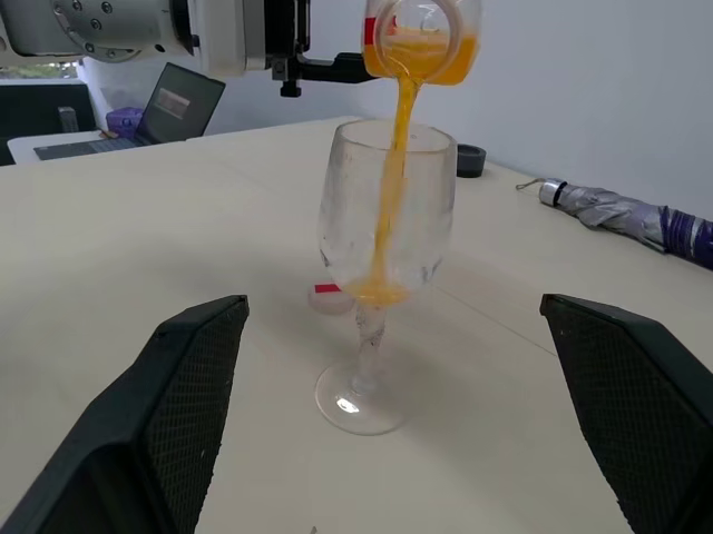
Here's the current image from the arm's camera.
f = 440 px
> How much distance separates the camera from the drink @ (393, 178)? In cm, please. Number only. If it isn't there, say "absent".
20.2
